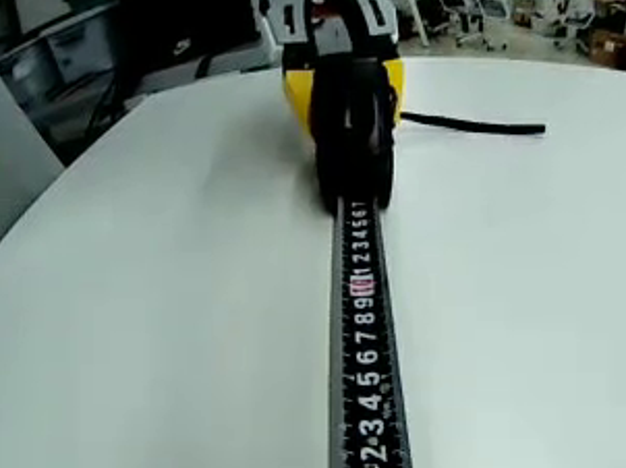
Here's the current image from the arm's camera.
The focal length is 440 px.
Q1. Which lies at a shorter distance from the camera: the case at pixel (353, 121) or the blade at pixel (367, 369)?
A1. the blade

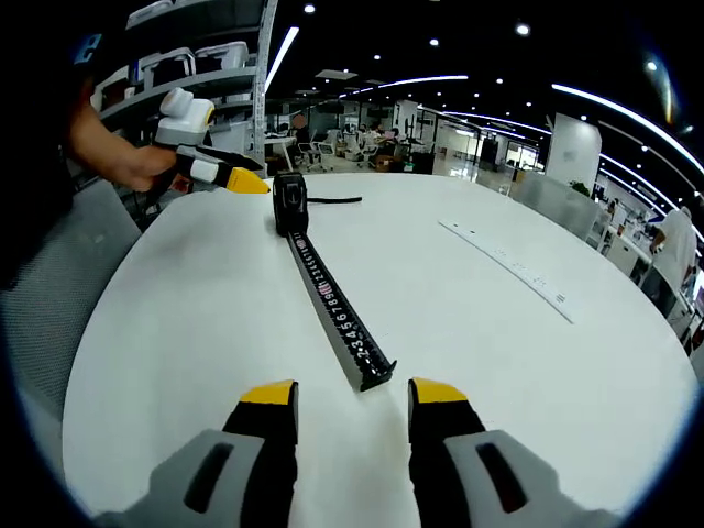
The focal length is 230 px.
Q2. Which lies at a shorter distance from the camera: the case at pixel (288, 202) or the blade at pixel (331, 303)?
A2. the blade

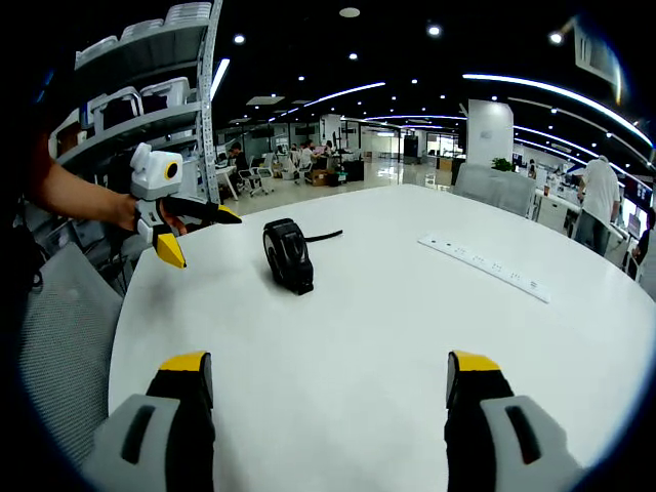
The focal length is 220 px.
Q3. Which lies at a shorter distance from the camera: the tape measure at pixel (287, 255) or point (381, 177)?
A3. the tape measure at pixel (287, 255)

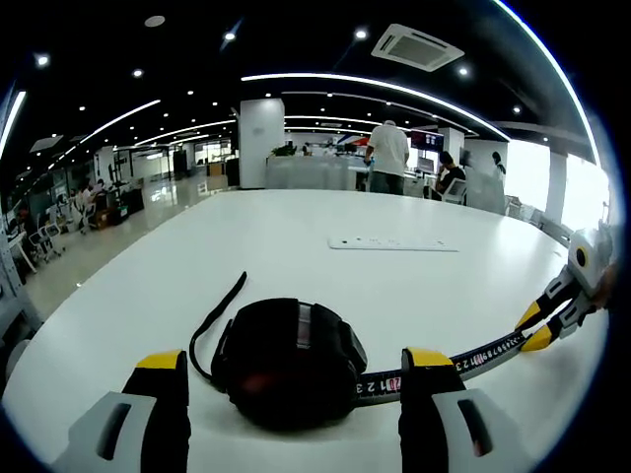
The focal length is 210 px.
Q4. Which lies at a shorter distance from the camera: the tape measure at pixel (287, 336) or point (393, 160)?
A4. the tape measure at pixel (287, 336)

